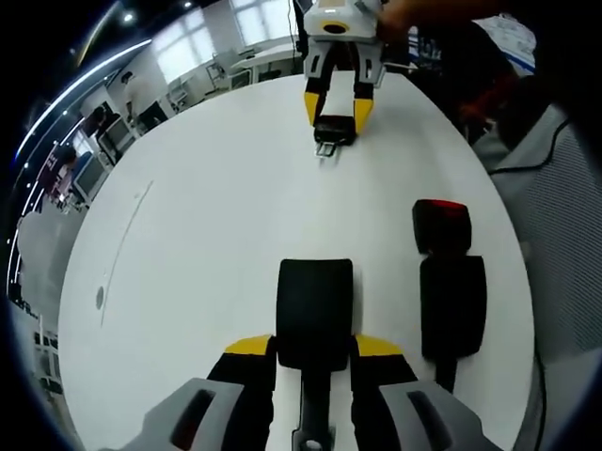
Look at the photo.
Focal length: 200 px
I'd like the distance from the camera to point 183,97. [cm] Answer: About 274 centimeters.
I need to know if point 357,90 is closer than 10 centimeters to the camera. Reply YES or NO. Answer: NO.
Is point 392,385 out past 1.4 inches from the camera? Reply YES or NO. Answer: YES.
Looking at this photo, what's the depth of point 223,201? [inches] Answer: About 8 inches.
